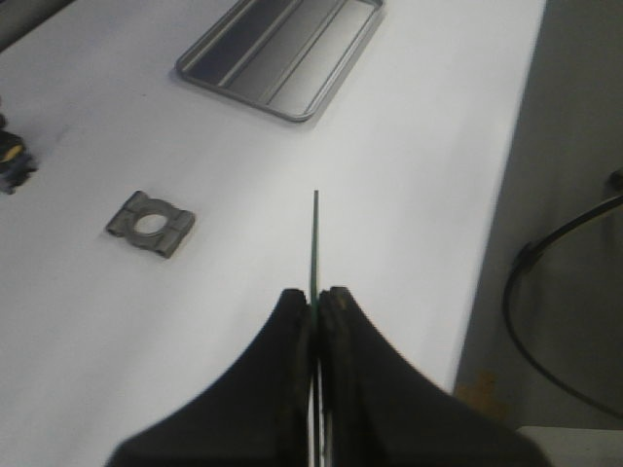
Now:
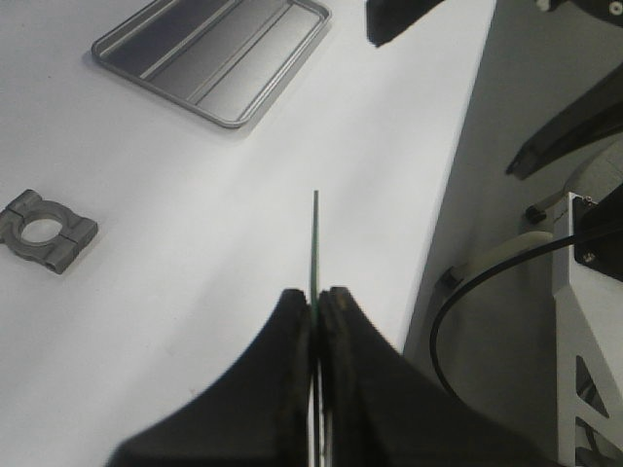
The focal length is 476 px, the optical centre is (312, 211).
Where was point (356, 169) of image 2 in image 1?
[418, 150]
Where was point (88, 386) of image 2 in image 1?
[200, 348]
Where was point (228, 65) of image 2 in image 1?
[292, 64]
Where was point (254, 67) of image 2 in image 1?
[316, 63]
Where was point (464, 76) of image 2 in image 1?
[524, 47]
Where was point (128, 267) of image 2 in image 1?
[223, 250]
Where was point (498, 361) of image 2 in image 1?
[586, 336]
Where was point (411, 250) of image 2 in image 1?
[476, 222]
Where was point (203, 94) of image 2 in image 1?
[273, 94]
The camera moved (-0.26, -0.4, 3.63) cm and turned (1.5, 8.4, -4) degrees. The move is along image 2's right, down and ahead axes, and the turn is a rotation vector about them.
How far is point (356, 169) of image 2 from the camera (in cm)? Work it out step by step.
Same point in image 1: (418, 150)
Lens distortion: small
Without the rotation = (418, 150) rotated by (-1.5, -8.4, 4) degrees = (350, 169)
Shift in x = 350 - 356 = -6 px, too small to triangulate
Depth ≈ 41.8 cm
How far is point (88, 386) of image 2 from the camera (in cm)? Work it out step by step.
Same point in image 1: (200, 348)
Lens distortion: small
Without the rotation = (200, 348) rotated by (-1.5, -8.4, 4) degrees = (111, 358)
Shift in y = 358 - 386 = -28 px
Pixels from centre = 358 - 211 = 147 px
Depth = (focal length × move down - pixels from centre × move ahead) / shift = (476 × (-0.4) - 147 × 3.63) / (-28) = (-190.4 - 533.61) / (-28) = -724.01 / (-28) = 25.9 cm
